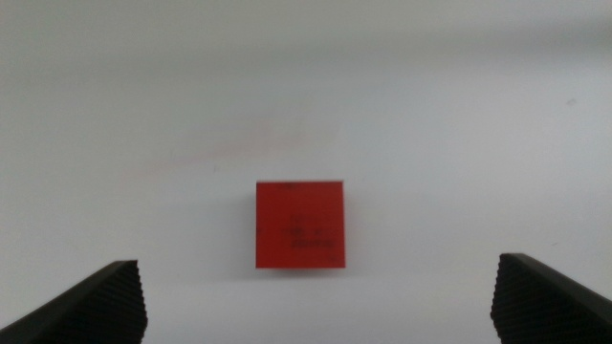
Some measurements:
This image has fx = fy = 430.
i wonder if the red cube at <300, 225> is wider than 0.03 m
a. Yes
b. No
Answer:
a. Yes
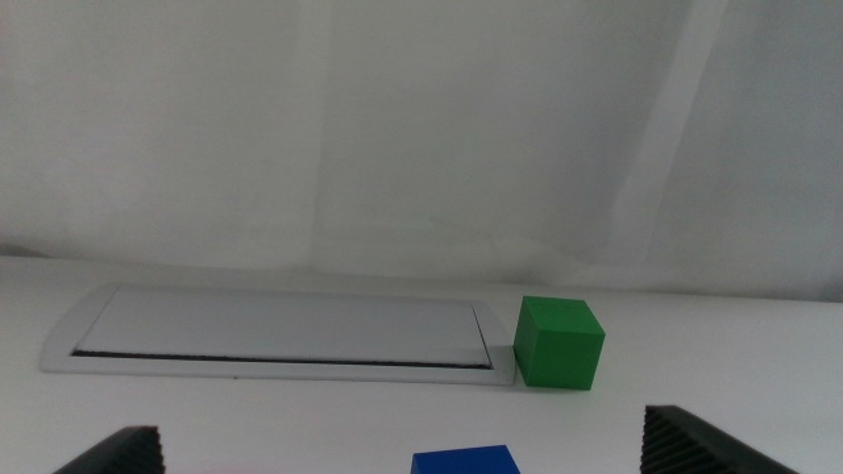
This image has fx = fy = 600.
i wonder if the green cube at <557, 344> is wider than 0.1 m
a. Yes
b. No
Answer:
b. No
